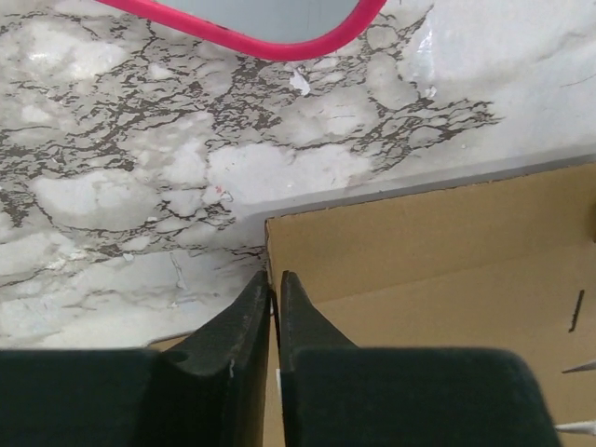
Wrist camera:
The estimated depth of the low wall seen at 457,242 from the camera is 19.0 cm.
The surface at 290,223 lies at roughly 16.4 cm from the camera.
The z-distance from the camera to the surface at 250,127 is 14.9 cm.
